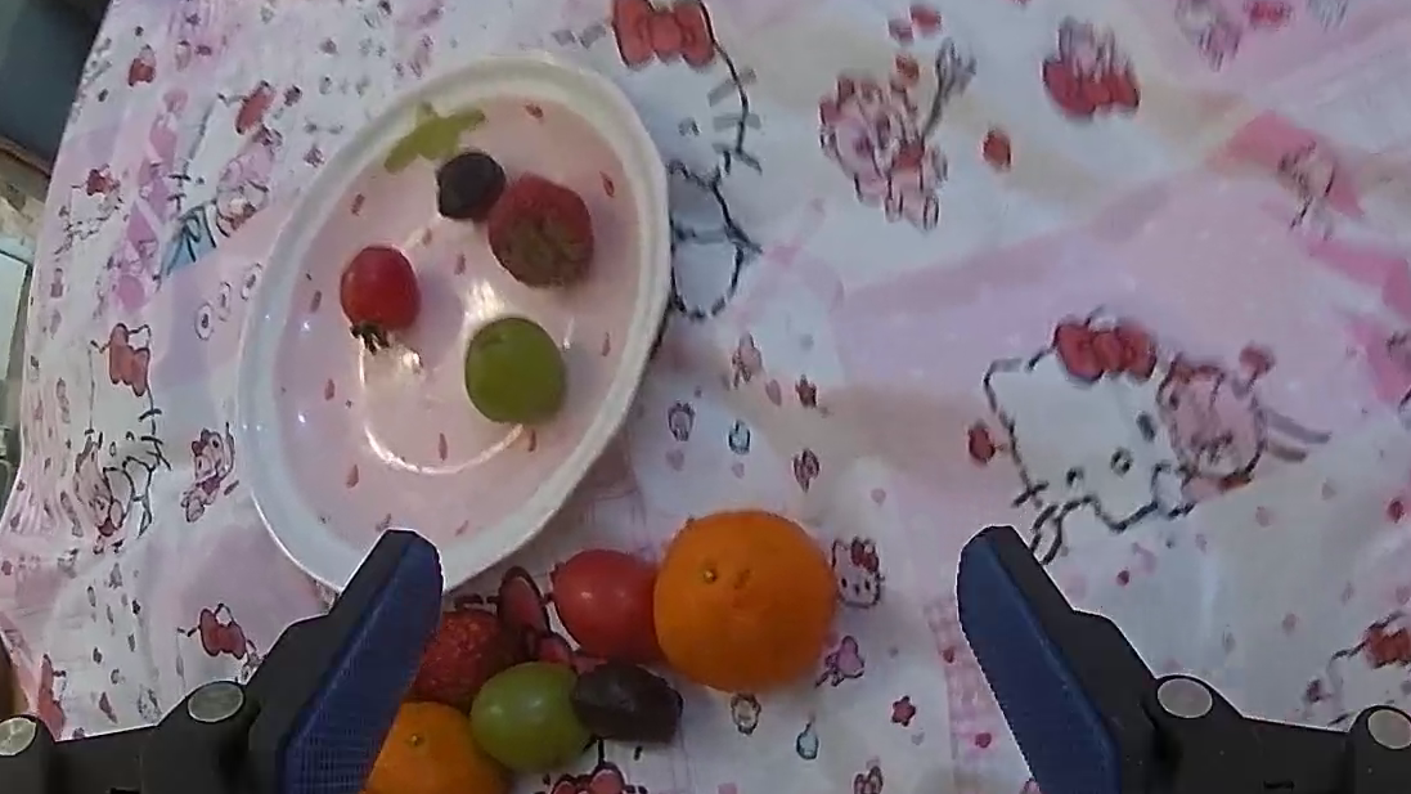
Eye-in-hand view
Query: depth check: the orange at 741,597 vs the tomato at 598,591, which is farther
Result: tomato
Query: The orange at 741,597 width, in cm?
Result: 4.1
